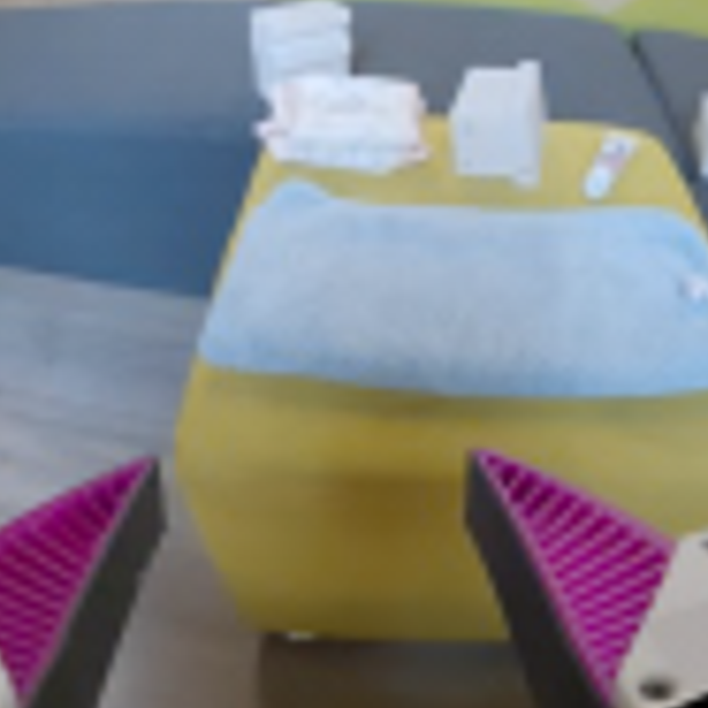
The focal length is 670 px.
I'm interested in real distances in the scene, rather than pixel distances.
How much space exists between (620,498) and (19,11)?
1346 millimetres

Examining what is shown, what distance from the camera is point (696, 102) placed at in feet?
2.536

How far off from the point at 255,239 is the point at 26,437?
0.614 metres

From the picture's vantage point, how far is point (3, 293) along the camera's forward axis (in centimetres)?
109.2

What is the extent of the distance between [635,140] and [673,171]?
0.053 m

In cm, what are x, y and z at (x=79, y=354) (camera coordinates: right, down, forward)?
(-43.4, 1.3, 100.7)

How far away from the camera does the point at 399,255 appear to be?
0.477 meters

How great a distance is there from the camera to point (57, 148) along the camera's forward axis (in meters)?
0.817

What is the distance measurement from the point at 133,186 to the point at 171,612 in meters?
0.563

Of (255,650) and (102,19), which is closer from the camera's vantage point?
(255,650)

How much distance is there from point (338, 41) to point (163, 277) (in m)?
0.497

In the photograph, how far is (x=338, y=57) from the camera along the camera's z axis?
0.747 meters

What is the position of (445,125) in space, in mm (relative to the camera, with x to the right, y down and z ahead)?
(94, -224, 633)

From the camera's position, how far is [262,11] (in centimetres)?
70.8

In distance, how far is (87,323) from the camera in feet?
3.431

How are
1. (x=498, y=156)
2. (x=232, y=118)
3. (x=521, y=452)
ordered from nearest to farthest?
(x=521, y=452) → (x=498, y=156) → (x=232, y=118)

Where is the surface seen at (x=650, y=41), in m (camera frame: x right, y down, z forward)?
(0.491, -0.470, 0.908)

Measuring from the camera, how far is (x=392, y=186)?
0.578m

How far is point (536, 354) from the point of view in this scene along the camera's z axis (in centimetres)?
41.7

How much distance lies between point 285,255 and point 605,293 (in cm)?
23.0

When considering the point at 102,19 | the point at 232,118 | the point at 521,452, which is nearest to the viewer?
the point at 521,452

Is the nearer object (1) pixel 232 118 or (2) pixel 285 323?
(2) pixel 285 323

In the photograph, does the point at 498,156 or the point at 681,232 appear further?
the point at 498,156
